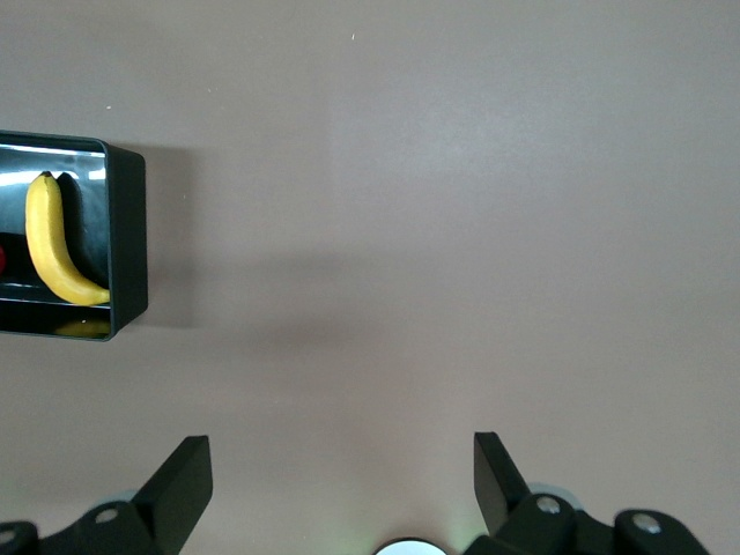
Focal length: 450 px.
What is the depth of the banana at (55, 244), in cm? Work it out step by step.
True span: about 16.5 cm
Endpoints: (28, 187), (84, 305)
Span in the image = sqrt((84 - 28)^2 + (305 - 187)^2) = 131 px
Distance from the camera = focal length * true span / span in the image = 450 * 16.5 / 131 = 56.7 cm
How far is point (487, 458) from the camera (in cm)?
13.1
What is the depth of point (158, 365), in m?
0.656
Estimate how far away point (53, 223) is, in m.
0.577
